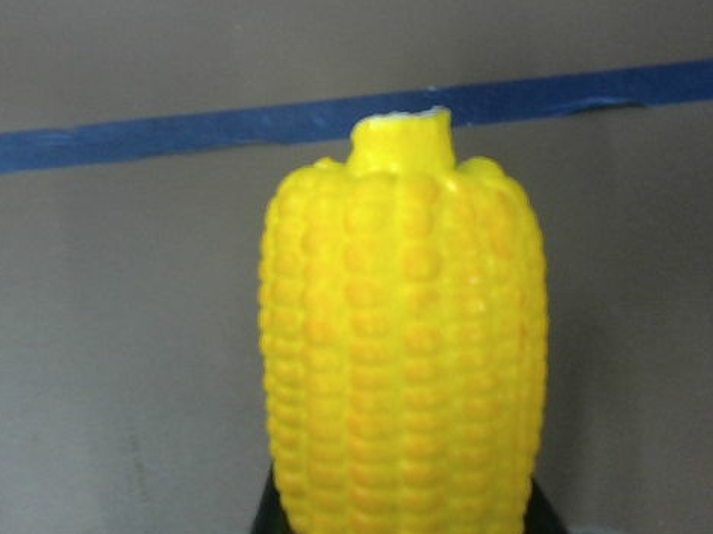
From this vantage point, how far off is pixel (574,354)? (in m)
0.188 metres
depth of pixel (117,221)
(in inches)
7.1 inches
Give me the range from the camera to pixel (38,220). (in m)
0.178 metres
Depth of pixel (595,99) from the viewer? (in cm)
18.0 centimetres
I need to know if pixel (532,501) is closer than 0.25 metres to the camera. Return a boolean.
True
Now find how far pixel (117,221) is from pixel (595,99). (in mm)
127 millimetres
